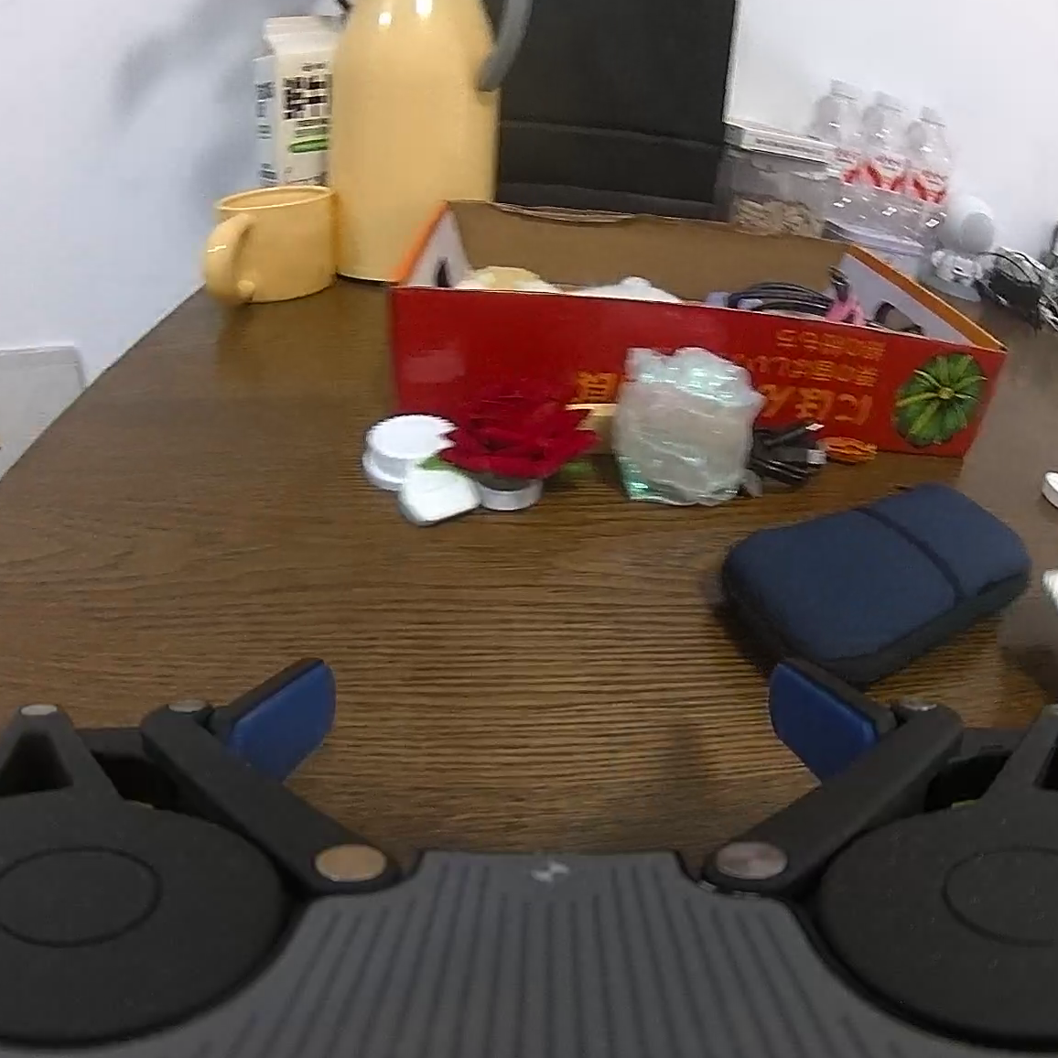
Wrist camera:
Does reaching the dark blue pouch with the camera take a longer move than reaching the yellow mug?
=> no
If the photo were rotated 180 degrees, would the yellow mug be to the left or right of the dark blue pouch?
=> right
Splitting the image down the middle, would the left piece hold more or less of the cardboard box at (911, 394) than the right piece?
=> less
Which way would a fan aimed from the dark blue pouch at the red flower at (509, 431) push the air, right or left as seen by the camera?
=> left
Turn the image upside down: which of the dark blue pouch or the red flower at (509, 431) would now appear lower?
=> the red flower
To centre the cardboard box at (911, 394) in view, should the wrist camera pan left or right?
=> right
